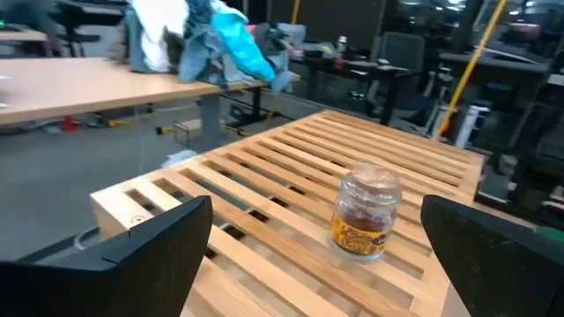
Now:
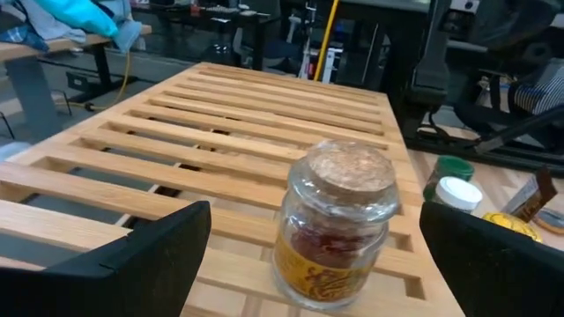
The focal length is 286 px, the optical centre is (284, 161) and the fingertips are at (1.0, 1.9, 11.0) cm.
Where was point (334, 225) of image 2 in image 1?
[360, 204]
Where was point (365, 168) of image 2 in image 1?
[381, 179]
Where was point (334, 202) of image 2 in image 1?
[364, 193]
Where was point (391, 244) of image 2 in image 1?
[418, 251]
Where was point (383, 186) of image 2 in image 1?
[385, 186]
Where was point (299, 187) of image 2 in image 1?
[347, 186]
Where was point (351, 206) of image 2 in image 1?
[372, 195]
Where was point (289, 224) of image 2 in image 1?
[339, 205]
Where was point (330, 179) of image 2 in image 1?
[359, 179]
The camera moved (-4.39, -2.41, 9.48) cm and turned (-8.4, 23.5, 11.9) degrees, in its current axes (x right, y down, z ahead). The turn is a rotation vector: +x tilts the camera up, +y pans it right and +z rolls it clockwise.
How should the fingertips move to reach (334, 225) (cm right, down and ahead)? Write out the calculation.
In image 1: (360, 204)
Lens distortion: small
Corrected for the turn = (360, 204) rotated by (8.4, -23.5, -11.9) degrees = (244, 157)
Parallax in x = 244 − 334 = -90 px
Pixels from centre = 244 − 284 = -40 px
Depth = (focal length × move right − pixels from centre × move ahead) ÷ parallax = (286 × (-4.39) − (-40) × 9.48) ÷ (-90) = (-1255.54 − (-379.2)) ÷ (-90) = -876.34 ÷ (-90) = 9.7 cm
Right of the camera = (x − centre x) × depth ÷ focal length = (334 − 284) × 9.7 ÷ 286 = 1.7 cm
Down from the camera = (y − centre y) × depth ÷ focal length = (225 − 161) × 9.7 ÷ 286 = 2.2 cm
Offset = (right, down, depth) − fingertips = (1.7, 2.2, 9.7) − (1.0, 1.9, 11.0) = (0.7, 0.3, -1.3) cm
Would closing now pinch that exact spot? yes
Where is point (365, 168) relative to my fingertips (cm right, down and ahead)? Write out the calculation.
In image 1: (381, 179)
Lens distortion: small
Corrected for the turn = (381, 179) rotated by (8.4, -23.5, -11.9) degrees = (258, 129)
Parallax in x = 258 − 365 = -107 px
Pixels from centre = 258 − 284 = -26 px
Depth = (focal length × move right − pixels from centre × move ahead) ÷ parallax = (286 × (-4.39) − (-26) × 9.48) ÷ (-107) = (-1255.54 − (-246.48)) ÷ (-107) = -1009.06 ÷ (-107) = 9.4 cm
Right of the camera = (x − centre x) × depth ÷ focal length = (365 − 284) × 9.4 ÷ 286 = 2.7 cm
Down from the camera = (y − centre y) × depth ÷ focal length = (168 − 161) × 9.4 ÷ 286 = 0.2 cm
Offset = (right, down, depth) − fingertips = (2.7, 0.2, 9.4) − (1.0, 1.9, 11.0) = (1.7, -1.7, -1.6) cm
Would closing now pinch that exact spot? no
